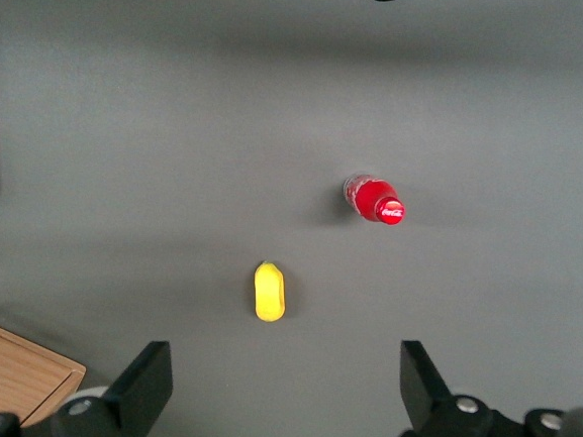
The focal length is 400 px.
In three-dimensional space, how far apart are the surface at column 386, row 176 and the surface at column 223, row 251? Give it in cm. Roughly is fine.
Looks like 27 cm.
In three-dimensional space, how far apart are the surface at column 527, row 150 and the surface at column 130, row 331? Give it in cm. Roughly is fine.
Looks like 66 cm.
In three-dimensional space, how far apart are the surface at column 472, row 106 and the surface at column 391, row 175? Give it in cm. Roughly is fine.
Looks like 15 cm.
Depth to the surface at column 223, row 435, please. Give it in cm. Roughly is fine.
It's 68 cm away.
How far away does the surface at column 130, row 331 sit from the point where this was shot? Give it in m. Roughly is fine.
Depth: 0.64 m.
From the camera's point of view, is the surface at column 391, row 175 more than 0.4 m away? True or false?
True
